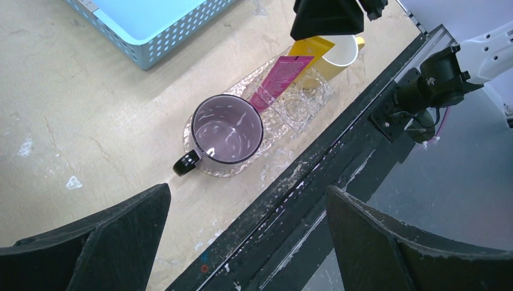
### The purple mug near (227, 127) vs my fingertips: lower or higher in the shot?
Higher

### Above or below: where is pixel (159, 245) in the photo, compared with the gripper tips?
Below

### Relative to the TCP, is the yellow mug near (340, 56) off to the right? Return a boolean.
True

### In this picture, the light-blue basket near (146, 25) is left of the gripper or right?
left

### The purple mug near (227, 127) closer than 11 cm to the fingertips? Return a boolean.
False

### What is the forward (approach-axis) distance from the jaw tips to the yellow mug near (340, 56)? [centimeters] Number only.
30.4

